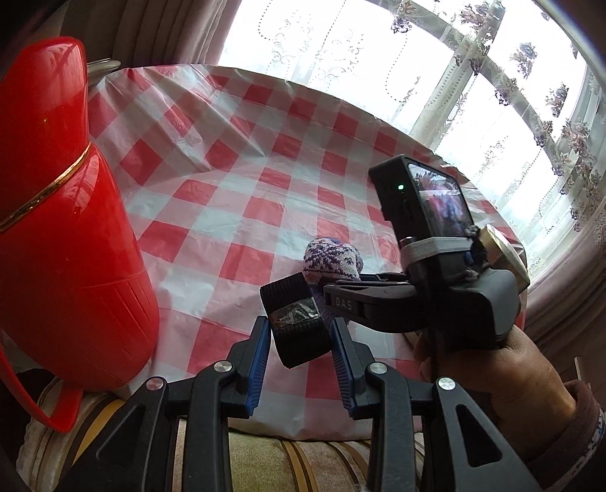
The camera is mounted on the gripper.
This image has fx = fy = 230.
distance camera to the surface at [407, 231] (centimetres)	11.4
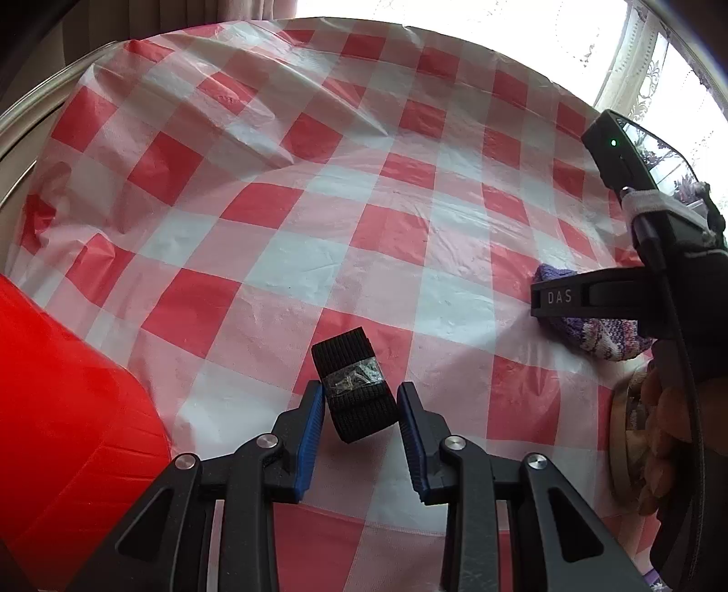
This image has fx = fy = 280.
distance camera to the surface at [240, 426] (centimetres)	12.7
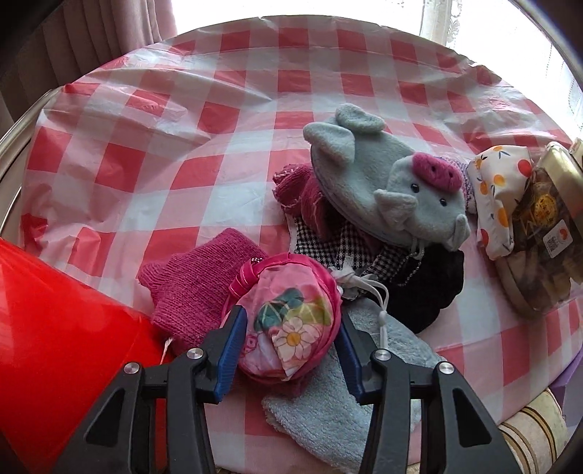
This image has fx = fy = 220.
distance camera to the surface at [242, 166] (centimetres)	23.2
